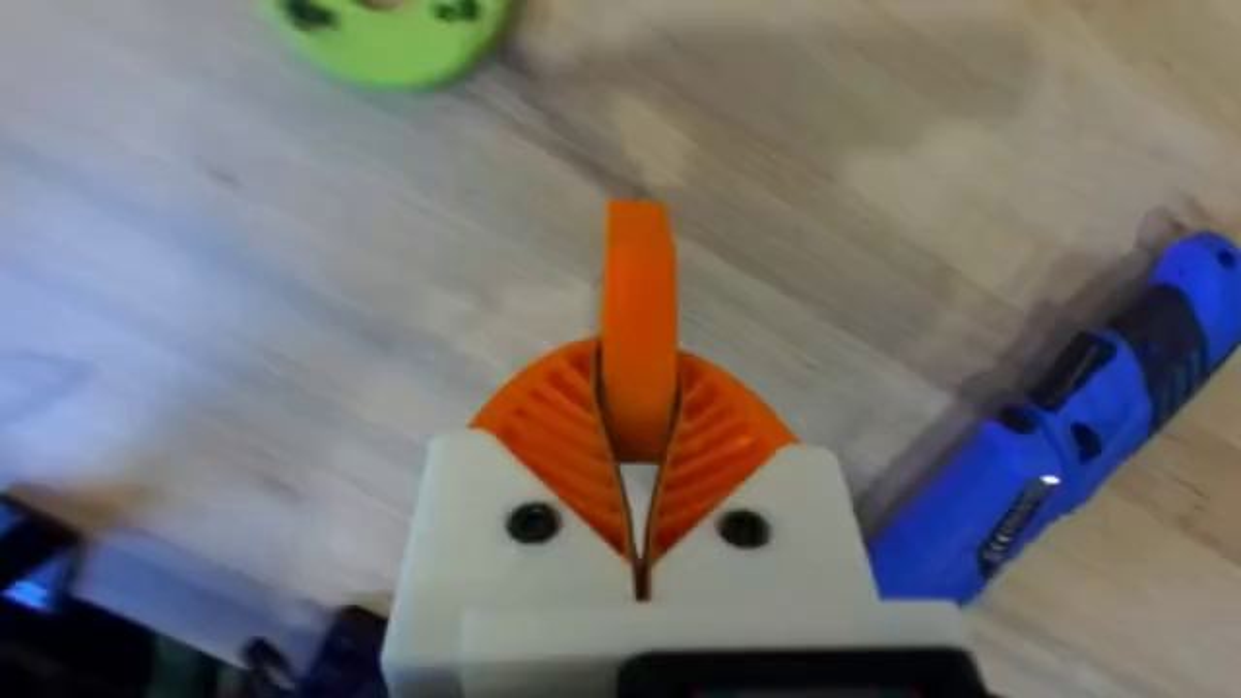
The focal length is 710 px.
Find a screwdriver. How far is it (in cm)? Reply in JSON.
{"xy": [1086, 419], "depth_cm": 28.8}
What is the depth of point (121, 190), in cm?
28.9
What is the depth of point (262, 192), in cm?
29.0
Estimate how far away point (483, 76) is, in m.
0.275
